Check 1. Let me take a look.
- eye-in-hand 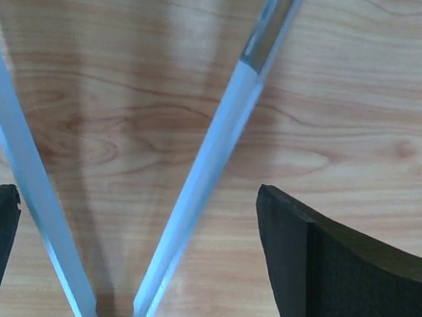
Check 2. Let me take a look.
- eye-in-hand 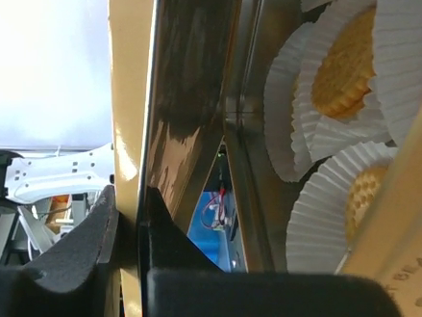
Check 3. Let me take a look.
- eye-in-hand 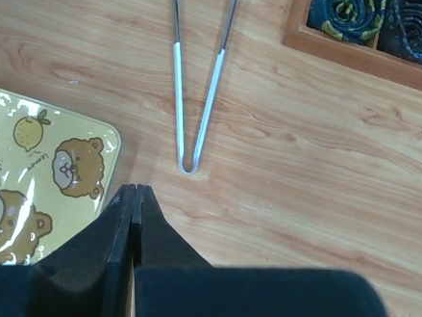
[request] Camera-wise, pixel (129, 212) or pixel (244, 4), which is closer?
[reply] Pixel (129, 212).
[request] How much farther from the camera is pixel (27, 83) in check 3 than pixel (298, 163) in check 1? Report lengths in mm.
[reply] 263 millimetres.
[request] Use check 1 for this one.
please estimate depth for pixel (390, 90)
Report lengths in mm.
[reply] Around 162 millimetres.
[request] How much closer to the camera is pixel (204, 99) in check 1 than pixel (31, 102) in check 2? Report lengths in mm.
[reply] 696 millimetres.
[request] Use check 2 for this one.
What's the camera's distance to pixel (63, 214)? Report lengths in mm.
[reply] Around 726 millimetres.
